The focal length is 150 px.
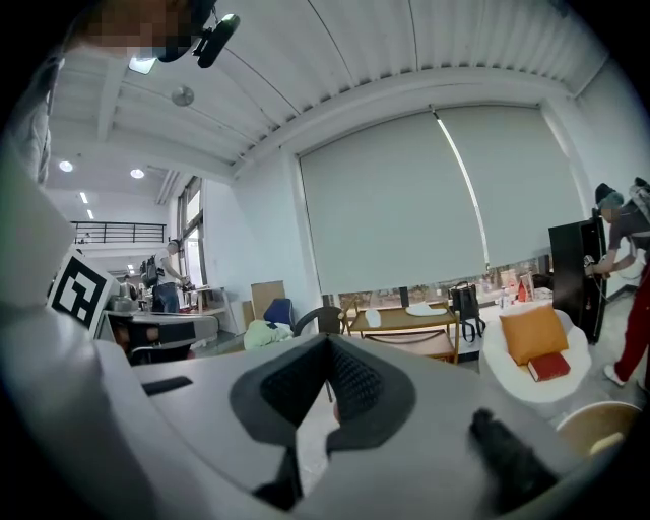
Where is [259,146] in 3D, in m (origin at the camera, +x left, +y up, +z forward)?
(0.967, 1.593, 1.754)

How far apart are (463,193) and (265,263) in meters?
2.317

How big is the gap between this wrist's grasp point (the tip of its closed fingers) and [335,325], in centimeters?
142.9

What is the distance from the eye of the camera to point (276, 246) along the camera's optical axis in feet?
5.831

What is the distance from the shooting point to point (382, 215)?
1.445 meters

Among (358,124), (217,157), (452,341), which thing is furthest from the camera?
(217,157)

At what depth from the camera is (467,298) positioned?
1.046m

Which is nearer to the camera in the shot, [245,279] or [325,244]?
[325,244]

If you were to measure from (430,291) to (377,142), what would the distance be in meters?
1.766

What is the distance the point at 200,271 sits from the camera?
334.8cm

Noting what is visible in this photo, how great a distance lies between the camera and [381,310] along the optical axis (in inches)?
44.66

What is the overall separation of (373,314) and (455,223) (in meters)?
1.118

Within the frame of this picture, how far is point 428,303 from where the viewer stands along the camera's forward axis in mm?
1498

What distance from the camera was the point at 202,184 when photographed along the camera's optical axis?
3185mm

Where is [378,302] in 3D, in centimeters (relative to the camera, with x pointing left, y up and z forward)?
(-59.1, -49.8, 174.1)

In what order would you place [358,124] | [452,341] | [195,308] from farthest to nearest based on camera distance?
[195,308] → [358,124] → [452,341]

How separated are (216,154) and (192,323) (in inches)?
112.51

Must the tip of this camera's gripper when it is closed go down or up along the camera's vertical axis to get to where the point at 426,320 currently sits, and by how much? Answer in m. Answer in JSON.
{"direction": "down", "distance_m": 0.309}

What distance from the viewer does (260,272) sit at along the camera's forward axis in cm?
193.4

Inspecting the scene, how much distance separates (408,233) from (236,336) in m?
2.596

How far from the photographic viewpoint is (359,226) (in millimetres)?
1551

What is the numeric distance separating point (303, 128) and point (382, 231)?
1.548 metres

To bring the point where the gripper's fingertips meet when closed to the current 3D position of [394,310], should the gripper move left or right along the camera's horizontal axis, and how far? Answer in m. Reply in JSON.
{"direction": "right", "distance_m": 0.507}

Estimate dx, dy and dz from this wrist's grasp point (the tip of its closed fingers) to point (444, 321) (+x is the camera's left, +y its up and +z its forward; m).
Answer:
(-0.658, -0.291, 0.602)

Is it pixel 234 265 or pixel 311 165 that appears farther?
pixel 234 265

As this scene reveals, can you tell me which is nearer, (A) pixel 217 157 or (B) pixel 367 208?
(B) pixel 367 208

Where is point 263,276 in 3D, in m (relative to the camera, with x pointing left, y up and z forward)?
(0.851, -0.216, 1.913)
